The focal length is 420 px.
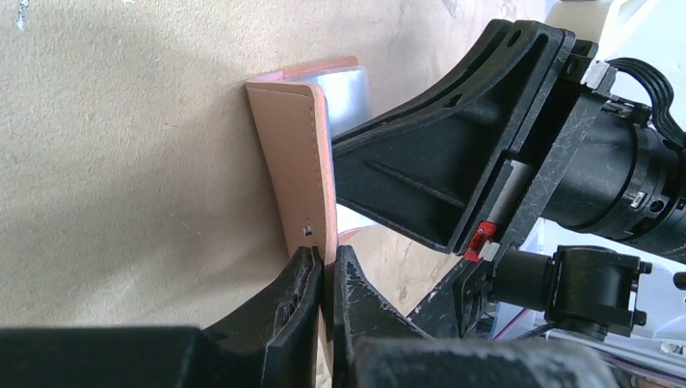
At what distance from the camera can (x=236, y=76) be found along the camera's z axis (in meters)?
0.175

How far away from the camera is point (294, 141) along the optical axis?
0.451 feet

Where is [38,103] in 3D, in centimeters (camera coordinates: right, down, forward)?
(-8.9, -2.6, 12.0)

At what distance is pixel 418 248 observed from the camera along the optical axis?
343mm

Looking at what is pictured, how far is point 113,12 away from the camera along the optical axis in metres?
0.133

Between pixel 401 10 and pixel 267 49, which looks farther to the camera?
pixel 401 10

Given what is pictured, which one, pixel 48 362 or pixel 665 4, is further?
pixel 665 4

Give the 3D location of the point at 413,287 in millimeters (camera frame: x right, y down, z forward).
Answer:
(59, 78, 345)

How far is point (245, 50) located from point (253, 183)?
0.191 feet

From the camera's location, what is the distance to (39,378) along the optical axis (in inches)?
1.21

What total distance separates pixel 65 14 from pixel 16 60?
19mm

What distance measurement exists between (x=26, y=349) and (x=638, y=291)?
459 millimetres

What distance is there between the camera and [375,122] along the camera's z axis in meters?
0.192

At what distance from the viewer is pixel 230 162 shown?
0.584 feet

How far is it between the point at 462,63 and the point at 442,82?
1.3 centimetres

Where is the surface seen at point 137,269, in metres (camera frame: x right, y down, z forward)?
(-0.075, 0.027, 0.151)

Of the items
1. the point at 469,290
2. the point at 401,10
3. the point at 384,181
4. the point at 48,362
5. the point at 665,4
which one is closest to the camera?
the point at 48,362

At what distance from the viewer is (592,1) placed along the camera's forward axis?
0.167 metres

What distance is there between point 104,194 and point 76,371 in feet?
0.406

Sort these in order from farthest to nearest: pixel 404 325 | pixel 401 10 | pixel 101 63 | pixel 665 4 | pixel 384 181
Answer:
pixel 665 4 → pixel 401 10 → pixel 384 181 → pixel 101 63 → pixel 404 325

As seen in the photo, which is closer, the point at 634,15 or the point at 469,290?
the point at 634,15

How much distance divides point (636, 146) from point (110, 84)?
0.204 metres

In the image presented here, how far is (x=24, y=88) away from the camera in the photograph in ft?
0.385
